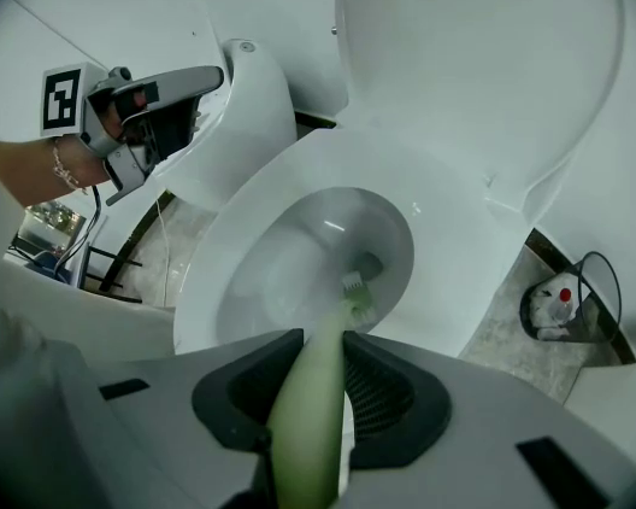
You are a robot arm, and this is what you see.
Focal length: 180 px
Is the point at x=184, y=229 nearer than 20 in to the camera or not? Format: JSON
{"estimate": false}

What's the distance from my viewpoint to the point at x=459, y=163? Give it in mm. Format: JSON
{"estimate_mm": 186}

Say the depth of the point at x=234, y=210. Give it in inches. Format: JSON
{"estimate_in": 10.2}

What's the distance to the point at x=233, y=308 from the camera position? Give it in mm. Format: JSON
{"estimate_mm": 274}

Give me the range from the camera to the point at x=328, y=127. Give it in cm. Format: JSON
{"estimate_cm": 85.1}

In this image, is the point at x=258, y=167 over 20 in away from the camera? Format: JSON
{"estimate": true}

